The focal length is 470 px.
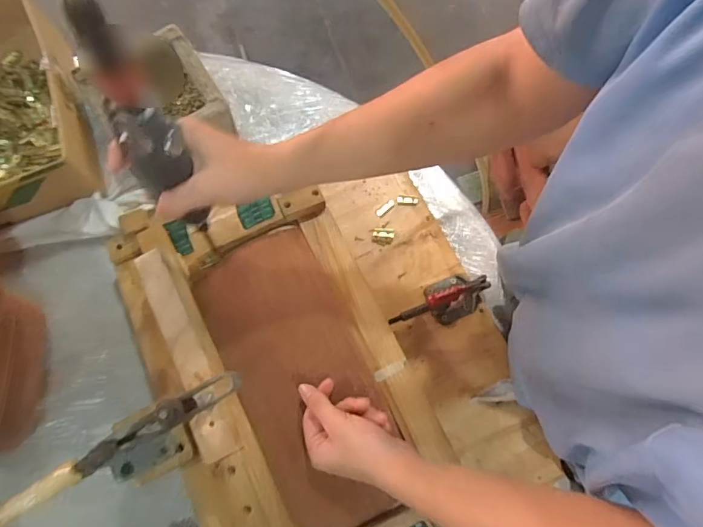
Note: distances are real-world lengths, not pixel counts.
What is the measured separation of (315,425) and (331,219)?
0.864 feet

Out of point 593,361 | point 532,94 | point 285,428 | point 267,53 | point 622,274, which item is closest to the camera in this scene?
point 622,274

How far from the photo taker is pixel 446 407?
58.8 centimetres

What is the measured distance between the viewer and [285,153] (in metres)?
0.427

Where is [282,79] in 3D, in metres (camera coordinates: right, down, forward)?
(-0.113, -0.301, 0.764)

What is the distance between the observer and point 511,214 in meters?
1.391

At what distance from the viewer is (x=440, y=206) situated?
0.701 meters

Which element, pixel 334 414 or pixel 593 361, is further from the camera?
pixel 334 414

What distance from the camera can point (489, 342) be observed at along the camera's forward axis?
62.2cm

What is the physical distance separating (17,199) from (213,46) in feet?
4.076

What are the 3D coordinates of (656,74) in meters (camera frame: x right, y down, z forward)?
(0.148, -0.092, 0.227)

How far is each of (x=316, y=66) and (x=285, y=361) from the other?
1383mm

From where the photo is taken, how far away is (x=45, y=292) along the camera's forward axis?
62.8cm

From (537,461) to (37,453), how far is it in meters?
0.614

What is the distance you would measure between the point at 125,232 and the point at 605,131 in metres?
0.545

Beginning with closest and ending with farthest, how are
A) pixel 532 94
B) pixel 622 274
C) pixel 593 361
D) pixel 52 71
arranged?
pixel 622 274
pixel 593 361
pixel 532 94
pixel 52 71

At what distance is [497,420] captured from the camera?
0.589m

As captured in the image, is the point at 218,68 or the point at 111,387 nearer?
the point at 111,387

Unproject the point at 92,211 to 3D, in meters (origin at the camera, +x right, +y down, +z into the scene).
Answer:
(-0.363, -0.073, 0.657)

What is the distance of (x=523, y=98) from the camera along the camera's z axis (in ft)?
1.244

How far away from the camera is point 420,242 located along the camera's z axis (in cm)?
65.9

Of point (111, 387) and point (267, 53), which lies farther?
point (267, 53)

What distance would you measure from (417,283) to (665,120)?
0.435 metres
